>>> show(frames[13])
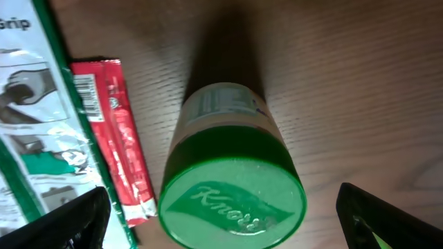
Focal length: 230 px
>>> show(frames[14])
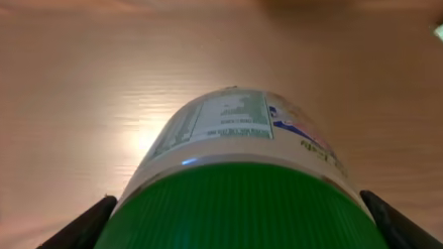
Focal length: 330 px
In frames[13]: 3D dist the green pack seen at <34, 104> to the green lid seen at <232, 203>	14.4 cm.
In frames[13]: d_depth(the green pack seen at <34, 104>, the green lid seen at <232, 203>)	5.2 cm.
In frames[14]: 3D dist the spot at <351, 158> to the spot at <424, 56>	9.5 cm.
